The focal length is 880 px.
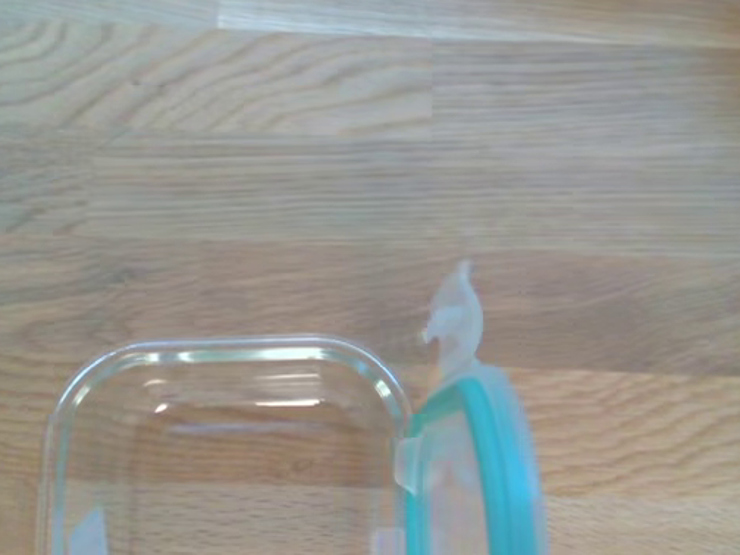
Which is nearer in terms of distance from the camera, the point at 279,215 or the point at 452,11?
the point at 279,215

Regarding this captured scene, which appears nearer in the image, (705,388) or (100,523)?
(100,523)

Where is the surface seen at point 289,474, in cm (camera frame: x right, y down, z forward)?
(-3.2, 7.9, 35.5)

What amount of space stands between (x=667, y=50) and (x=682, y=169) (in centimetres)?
5.9

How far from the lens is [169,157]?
38.5 cm

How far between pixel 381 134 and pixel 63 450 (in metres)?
0.19

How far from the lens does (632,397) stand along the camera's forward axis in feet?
1.22

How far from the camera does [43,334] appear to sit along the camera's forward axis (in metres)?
0.36

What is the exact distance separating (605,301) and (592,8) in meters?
0.14

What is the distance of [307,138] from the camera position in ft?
1.28

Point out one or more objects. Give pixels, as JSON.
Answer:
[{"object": "lid", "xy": [469, 482]}, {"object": "clear square food container", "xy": [222, 479]}]

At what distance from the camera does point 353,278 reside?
37.7 centimetres

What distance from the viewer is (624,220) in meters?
0.39

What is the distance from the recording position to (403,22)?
0.41 m

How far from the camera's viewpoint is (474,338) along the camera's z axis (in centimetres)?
37.2

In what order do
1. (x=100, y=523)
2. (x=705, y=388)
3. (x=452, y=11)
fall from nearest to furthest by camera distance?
(x=100, y=523), (x=705, y=388), (x=452, y=11)

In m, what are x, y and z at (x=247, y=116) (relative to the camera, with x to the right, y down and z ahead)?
(-0.055, -0.072, 0.392)

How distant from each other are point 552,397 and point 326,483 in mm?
100
